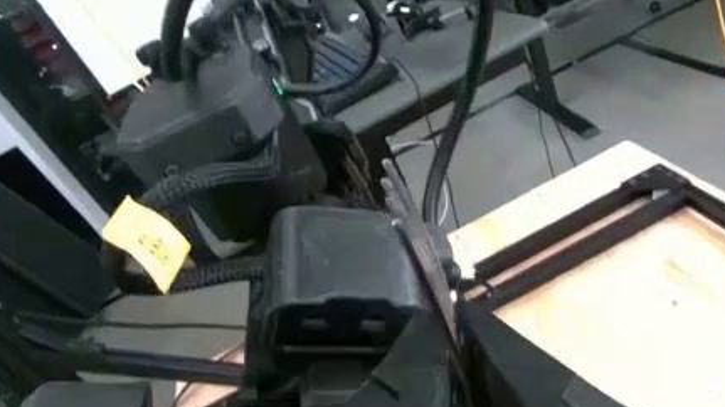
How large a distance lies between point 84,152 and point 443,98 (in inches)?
122.47

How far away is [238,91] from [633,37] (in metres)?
3.409

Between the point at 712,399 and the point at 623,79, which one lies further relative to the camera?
the point at 623,79

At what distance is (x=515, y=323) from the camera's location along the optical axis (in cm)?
62.1

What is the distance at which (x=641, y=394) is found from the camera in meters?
0.481

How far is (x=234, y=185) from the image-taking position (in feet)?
0.701

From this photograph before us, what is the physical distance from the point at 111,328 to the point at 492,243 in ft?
8.412

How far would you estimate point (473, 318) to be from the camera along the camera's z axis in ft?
0.315

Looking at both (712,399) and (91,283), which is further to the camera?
(91,283)

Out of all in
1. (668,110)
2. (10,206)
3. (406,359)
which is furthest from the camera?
(10,206)

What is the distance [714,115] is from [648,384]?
2.122 metres

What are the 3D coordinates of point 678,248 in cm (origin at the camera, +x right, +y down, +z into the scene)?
(36.9, 5.2, 60.2)

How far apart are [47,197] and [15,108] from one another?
0.520 m

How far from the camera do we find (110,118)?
329.5cm

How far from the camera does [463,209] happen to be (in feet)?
7.701

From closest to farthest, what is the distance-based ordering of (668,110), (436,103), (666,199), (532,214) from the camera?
(666,199)
(532,214)
(436,103)
(668,110)

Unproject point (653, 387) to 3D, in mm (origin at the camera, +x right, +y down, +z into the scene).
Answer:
(275, 174, 482)

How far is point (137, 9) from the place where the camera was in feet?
9.581

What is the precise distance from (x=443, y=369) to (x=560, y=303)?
1.933 feet

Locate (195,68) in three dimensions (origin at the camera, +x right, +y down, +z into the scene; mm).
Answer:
(-62, -51, 214)

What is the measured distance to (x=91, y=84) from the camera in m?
3.172

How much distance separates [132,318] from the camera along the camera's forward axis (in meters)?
2.810

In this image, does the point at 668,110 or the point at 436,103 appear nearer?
the point at 436,103
